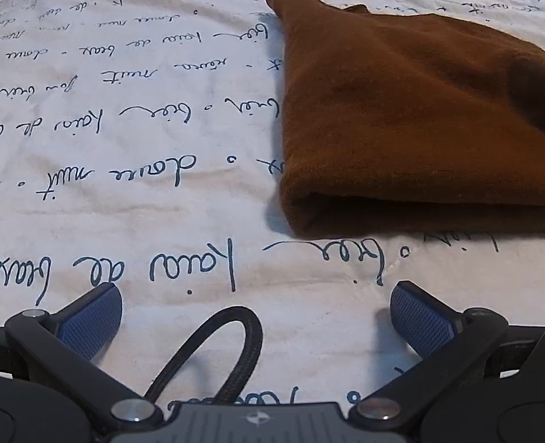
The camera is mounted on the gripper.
In camera coordinates, the point at (358, 351) has a depth of 0.144 m.
The Euclidean distance from the point at (305, 209) to the point at (133, 94) measures 0.176 m.
Relative to the camera, the point at (232, 99) sits at a depth of 0.271 m.
The camera is separated from the point at (452, 196) by 0.166 m.
Seen from the camera, of the point at (133, 94) and the point at (510, 317) the further one is the point at (133, 94).
Measured from the camera, the point at (305, 209) is 0.179 m away.
The depth of the point at (245, 75) is 0.296 m.
